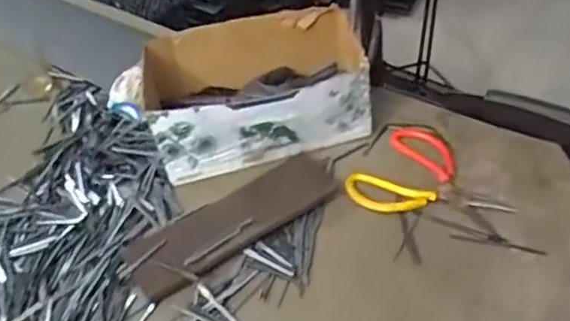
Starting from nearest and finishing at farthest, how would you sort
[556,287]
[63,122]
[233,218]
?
[556,287] < [233,218] < [63,122]

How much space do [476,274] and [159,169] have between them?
1.347ft

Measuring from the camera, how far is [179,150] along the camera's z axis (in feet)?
2.396

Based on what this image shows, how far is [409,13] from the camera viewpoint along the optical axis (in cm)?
204.4

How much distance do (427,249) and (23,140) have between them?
0.587m

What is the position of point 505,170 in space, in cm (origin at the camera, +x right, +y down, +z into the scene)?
(26.2, 1.2, 70.1)

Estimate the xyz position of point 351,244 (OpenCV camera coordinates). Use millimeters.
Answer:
(74, 94, 656)

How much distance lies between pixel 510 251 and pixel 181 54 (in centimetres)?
51.6

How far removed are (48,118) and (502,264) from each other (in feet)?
2.182

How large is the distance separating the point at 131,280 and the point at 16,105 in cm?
41.9

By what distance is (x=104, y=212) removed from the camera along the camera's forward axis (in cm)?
72.5

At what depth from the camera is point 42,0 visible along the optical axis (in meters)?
1.174

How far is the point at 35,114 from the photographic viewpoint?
2.913 feet

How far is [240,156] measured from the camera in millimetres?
755

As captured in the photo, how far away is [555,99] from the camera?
63.85 inches

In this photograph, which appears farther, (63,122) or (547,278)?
(63,122)

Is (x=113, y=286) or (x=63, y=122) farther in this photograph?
(x=63, y=122)

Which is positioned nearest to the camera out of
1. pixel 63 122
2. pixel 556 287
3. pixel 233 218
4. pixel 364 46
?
pixel 556 287

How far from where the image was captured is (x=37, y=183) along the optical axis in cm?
78.1

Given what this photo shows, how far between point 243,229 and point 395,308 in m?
0.189

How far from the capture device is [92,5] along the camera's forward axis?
3.716 feet

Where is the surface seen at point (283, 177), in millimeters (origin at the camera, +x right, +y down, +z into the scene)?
(-2, 20, 698)

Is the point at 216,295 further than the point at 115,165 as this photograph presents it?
No
